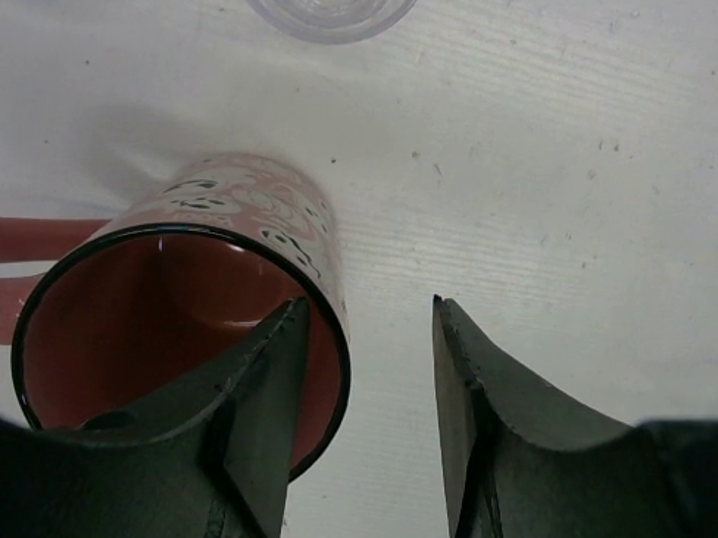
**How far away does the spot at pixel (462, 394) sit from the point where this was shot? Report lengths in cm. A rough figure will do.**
9

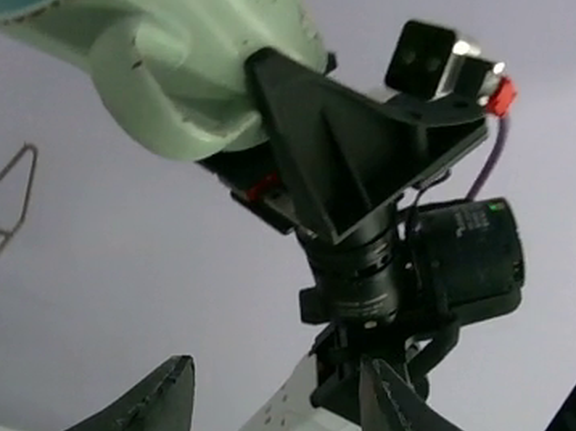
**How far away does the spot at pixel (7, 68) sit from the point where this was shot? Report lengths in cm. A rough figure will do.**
67

